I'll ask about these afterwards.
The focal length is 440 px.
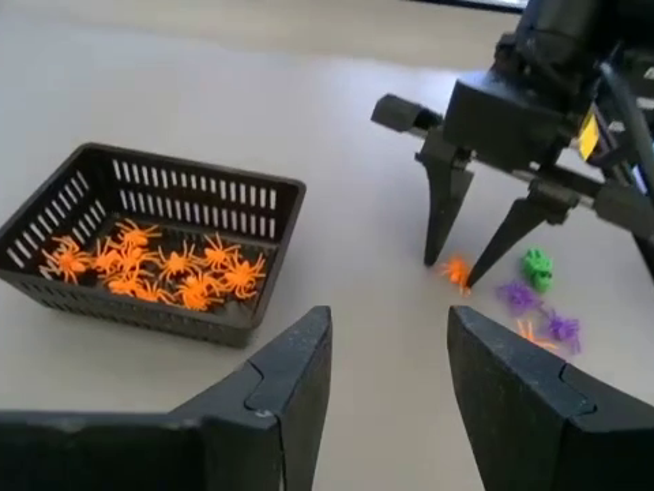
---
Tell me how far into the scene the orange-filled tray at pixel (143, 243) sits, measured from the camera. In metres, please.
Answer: 0.299
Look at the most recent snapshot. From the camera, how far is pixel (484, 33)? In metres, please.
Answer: 0.588
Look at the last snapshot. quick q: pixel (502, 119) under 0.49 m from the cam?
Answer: yep
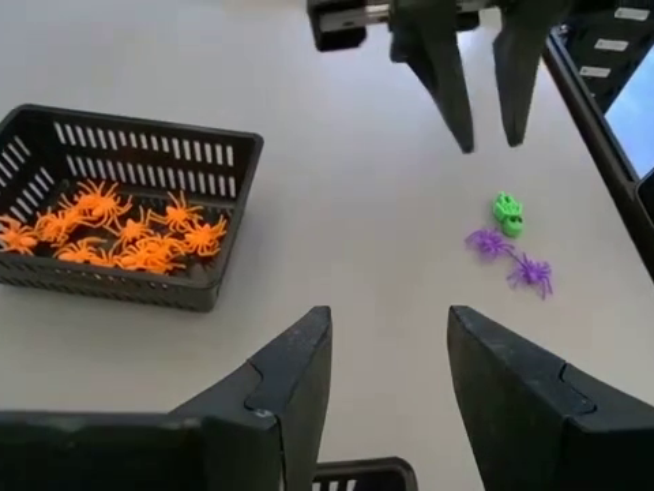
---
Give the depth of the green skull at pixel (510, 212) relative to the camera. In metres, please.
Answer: 0.302
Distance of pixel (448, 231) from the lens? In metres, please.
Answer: 0.303
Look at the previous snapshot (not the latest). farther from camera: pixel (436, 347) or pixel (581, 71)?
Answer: pixel (436, 347)
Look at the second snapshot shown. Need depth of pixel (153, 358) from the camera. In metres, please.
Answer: 0.234
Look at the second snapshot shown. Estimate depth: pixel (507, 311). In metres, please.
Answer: 0.267
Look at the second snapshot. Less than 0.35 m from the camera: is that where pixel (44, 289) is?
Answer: yep
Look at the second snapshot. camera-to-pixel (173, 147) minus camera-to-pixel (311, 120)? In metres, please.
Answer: -0.091
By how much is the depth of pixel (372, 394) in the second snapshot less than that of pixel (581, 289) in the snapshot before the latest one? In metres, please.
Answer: 0.082
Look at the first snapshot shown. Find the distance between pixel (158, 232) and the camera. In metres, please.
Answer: 0.309
